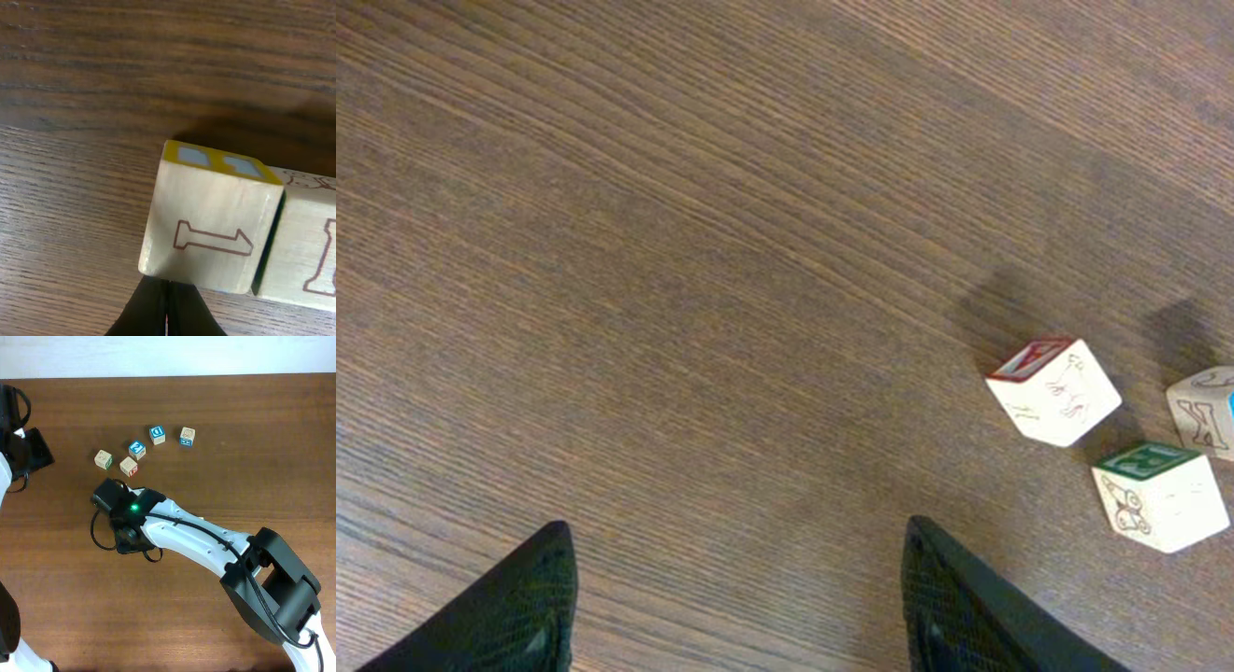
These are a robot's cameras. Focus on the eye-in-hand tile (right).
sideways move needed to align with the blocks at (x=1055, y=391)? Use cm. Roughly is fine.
12 right

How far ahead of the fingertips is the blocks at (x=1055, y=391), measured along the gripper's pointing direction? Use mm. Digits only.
125

